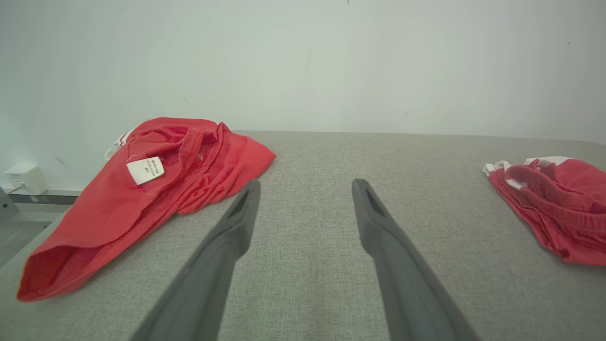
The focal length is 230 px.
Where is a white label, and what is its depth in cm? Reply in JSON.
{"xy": [146, 168], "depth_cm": 24.8}
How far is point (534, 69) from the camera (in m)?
0.555
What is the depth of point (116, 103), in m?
0.597
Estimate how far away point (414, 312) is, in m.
0.057
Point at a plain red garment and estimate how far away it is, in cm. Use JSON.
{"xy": [213, 159], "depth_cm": 31.5}
